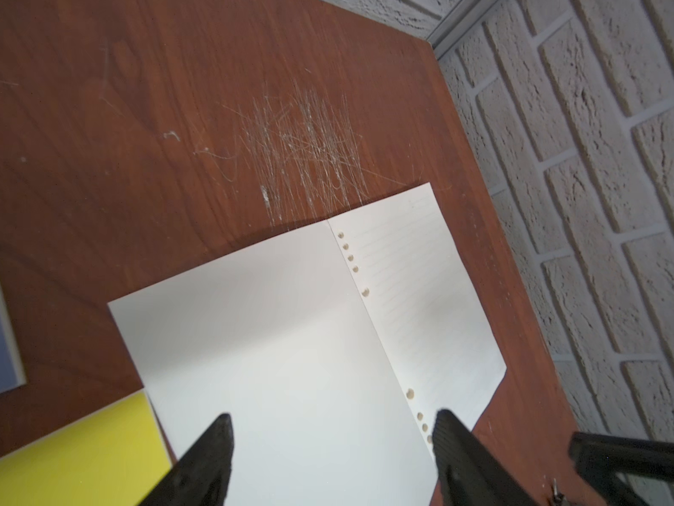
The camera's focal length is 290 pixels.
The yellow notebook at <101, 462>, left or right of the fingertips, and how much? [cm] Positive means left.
+10.3

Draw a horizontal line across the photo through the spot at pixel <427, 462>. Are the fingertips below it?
no

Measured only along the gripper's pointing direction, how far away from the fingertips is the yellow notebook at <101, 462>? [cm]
1.0

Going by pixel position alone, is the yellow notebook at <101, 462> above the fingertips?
no

